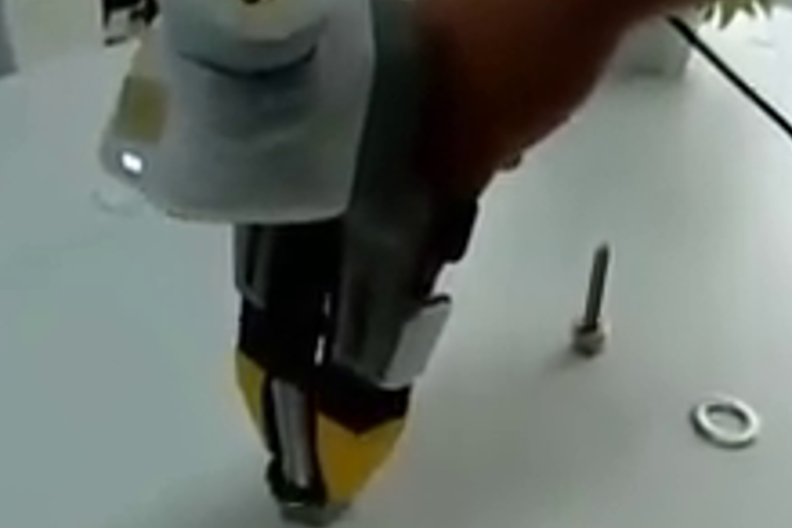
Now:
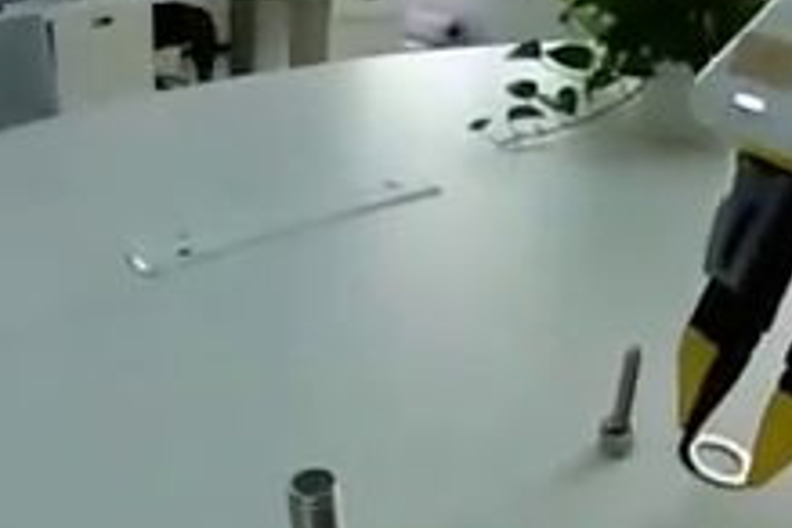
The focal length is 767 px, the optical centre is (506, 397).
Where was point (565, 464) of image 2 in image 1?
[538, 365]
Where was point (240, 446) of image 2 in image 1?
[215, 367]
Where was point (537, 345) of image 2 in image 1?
[503, 261]
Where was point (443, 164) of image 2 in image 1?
hidden
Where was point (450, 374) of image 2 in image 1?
hidden
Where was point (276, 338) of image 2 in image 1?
hidden
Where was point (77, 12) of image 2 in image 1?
out of view
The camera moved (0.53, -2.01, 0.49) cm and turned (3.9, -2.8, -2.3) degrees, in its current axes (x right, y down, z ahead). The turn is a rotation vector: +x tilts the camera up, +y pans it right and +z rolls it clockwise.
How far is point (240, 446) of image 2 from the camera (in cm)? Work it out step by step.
Match in image 1: (215, 367)
Lens distortion: too large to triangulate
Estimated depth ≈ 37.3 cm
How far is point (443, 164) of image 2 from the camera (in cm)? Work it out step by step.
Match in image 1: hidden, so can't triangulate
Estimated depth ≈ 76.7 cm
